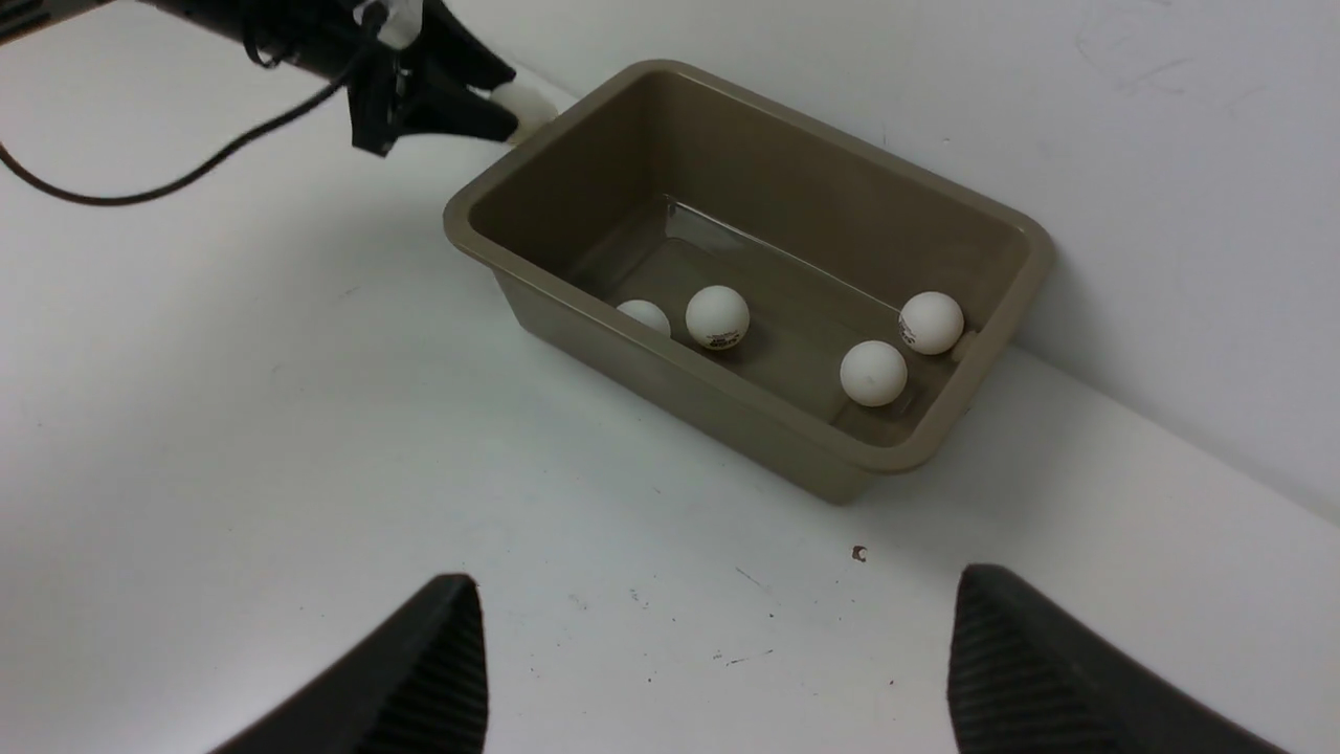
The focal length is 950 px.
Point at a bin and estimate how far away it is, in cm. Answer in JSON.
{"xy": [671, 383], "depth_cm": 53.1}
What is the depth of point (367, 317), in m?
0.618
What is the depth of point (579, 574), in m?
0.506
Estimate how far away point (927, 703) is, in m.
0.474
